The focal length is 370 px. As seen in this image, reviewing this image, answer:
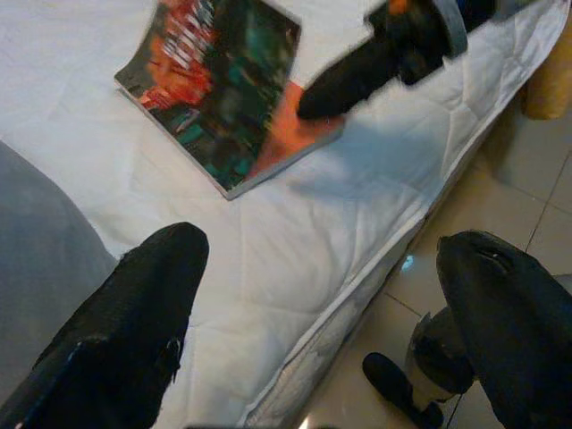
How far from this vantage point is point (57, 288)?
0.586 ft

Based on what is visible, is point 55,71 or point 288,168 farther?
point 55,71

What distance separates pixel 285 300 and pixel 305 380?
0.097 m

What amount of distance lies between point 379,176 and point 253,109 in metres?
0.146

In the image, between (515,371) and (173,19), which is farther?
(173,19)

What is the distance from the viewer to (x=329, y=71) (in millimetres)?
278

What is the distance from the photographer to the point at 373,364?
803 millimetres

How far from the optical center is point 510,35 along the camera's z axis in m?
0.580

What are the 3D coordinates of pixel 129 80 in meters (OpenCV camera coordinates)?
(-0.165, -0.139, 0.377)

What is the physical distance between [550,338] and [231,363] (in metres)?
0.246

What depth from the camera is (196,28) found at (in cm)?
34.6

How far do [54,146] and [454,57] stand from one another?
1.145ft

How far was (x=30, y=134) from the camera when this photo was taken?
0.354m

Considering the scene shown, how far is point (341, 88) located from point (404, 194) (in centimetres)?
16.7

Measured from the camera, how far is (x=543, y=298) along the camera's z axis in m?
0.069

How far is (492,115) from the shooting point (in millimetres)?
505

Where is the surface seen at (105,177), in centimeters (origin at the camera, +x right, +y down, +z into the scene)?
(-16.4, -3.4, 32.7)

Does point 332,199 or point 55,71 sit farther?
point 55,71

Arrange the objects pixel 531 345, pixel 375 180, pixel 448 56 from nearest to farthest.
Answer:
1. pixel 531 345
2. pixel 448 56
3. pixel 375 180

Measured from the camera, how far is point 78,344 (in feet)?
0.185

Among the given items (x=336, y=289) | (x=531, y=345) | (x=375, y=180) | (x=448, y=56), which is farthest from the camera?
(x=375, y=180)

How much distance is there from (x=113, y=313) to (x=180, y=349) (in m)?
0.025

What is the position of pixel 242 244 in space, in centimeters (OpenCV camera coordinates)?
(-3.9, 2.5, 30.7)
